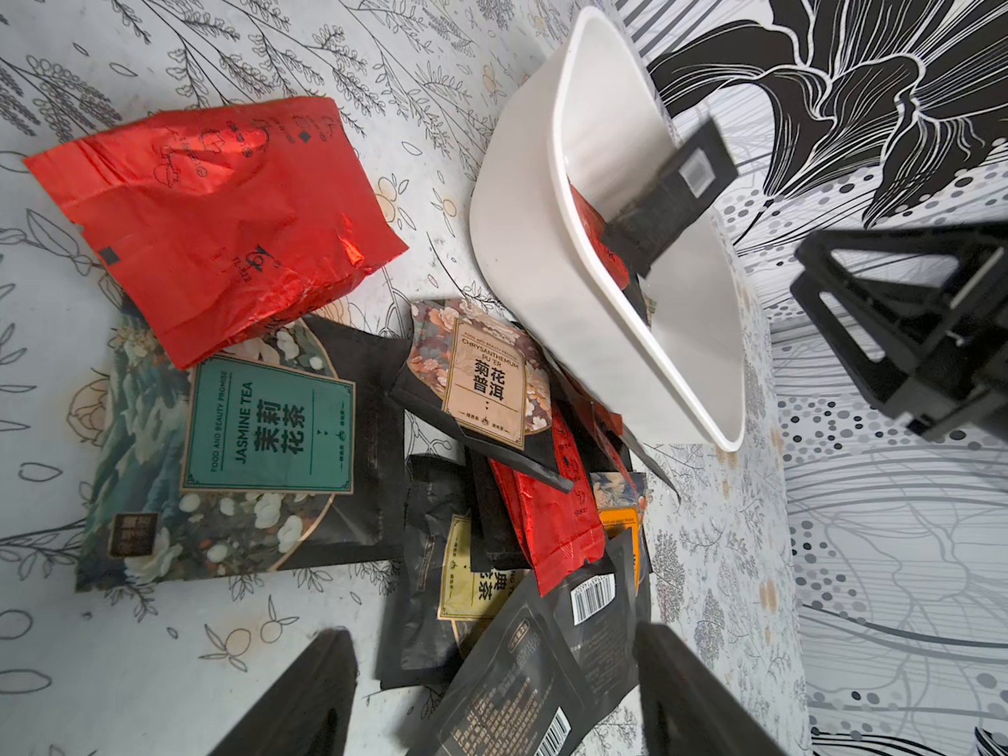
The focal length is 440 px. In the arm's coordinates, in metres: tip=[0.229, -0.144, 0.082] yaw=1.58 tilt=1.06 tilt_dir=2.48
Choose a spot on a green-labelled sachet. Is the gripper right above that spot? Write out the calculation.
Green-labelled sachet: pixel (265, 435)
Going straight down, the gripper lands at: (320, 608)
Error right in the image ≈ -0.027 m
Error up in the image ≈ 0.048 m
Image right, in the arm's axes = (cos(yaw), sin(yaw)) = (cos(1.58), sin(1.58)) = (-0.009, 1.000)
Image up, in the arm's axes = (-sin(yaw), cos(yaw)) = (-1.000, -0.009)
Move = error right · image right + error up · image up = -0.027 · (-0.009, 1.000) + 0.048 · (-1.000, -0.009) = (-0.048, -0.027) m
Target = tip + move = (0.229, -0.144) + (-0.048, -0.027) = (0.181, -0.171) m
Distance to move = √((-0.048)² + (-0.027)²) = 0.055 m
Lined up (within 0.02 m)? 0.055 ≥ 0.02, so no
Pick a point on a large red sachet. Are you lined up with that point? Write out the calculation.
Large red sachet: pixel (218, 217)
Going straight down, the gripper lands at: (320, 608)
Error right in the image ≈ -0.051 m
Error up in the image ≈ 0.099 m
Image right, in the arm's axes = (cos(yaw), sin(yaw)) = (cos(1.58), sin(1.58)) = (-0.009, 1.000)
Image up, in the arm's axes = (-sin(yaw), cos(yaw)) = (-1.000, -0.009)
Move = error right · image right + error up · image up = -0.051 · (-0.009, 1.000) + 0.099 · (-1.000, -0.009) = (-0.099, -0.052) m
Target = tip + move = (0.229, -0.144) + (-0.099, -0.052) = (0.130, -0.196) m
Distance to move = √((-0.099)² + (-0.052)²) = 0.112 m
Lined up (within 0.02 m)? 0.112 ≥ 0.02, so no
